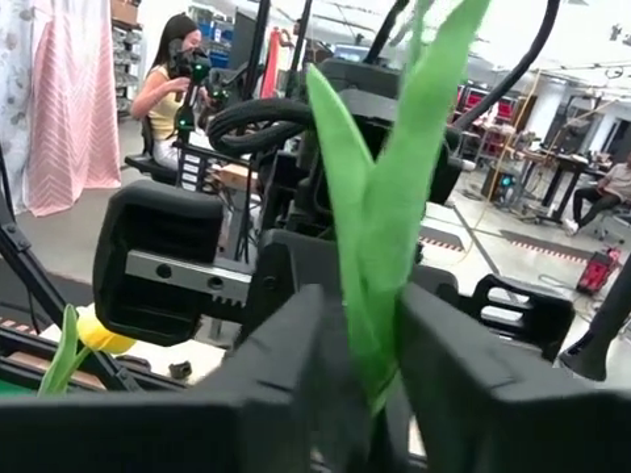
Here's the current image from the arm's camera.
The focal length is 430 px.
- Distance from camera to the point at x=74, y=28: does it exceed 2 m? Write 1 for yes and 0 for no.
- 1
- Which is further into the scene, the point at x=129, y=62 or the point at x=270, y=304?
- The point at x=129, y=62
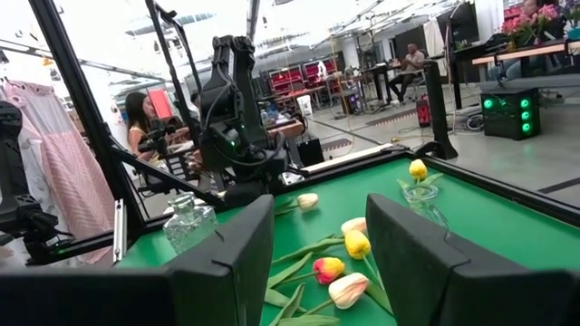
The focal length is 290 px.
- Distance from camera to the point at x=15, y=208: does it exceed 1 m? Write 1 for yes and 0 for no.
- 0
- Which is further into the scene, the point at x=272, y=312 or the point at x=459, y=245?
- The point at x=272, y=312
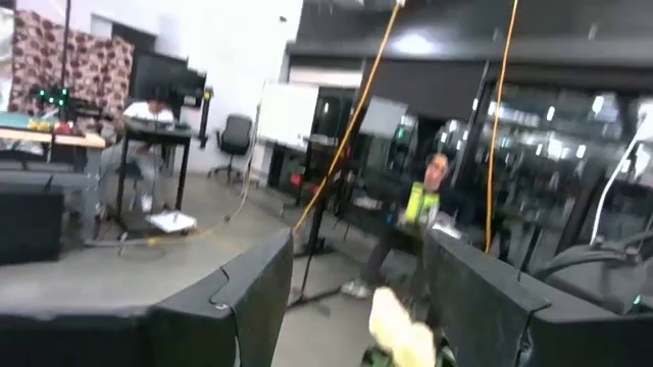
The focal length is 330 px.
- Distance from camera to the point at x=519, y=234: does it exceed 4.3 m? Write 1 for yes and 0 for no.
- 0
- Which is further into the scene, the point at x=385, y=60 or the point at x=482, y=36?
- The point at x=385, y=60
